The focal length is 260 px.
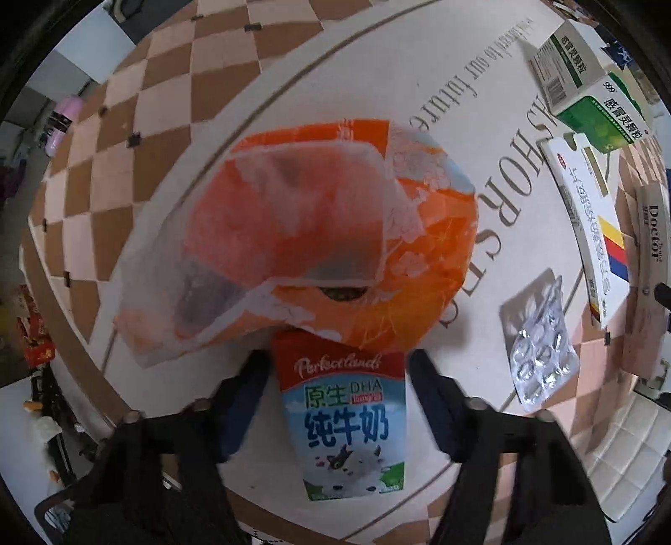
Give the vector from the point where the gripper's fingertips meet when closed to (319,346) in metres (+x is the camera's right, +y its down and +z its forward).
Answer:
(-0.006, -0.012, -0.038)

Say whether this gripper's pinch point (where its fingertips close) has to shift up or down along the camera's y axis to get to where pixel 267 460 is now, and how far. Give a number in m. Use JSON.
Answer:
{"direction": "down", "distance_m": 0.057}

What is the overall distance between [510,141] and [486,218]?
52 millimetres

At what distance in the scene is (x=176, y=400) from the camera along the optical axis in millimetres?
105

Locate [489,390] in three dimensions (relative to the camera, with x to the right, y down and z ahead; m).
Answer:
(0.081, 0.056, 0.110)

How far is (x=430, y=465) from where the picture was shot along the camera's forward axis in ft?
0.35

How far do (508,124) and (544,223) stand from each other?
0.06 metres

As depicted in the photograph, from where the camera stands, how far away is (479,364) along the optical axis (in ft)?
0.35

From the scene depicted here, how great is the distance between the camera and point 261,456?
0.353 feet

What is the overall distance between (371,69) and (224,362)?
0.16m

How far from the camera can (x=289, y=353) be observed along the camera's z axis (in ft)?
0.30

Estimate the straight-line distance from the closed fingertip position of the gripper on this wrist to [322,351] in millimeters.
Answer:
40

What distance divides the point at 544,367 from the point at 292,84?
0.662 ft

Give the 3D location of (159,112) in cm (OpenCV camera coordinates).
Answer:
(-10.1, -9.8, 9.4)

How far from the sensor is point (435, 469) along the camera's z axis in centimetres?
10.8

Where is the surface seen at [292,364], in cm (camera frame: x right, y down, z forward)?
(-1.7, 3.0, 9.2)

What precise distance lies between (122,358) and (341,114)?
0.17 meters

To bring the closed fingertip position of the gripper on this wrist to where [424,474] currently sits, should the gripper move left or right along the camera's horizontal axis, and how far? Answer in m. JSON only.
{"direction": "right", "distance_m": 0.049}

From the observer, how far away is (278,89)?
0.10 metres

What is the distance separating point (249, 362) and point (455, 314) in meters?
0.09

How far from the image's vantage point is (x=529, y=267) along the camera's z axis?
10.2 cm

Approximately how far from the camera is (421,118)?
0.318 ft
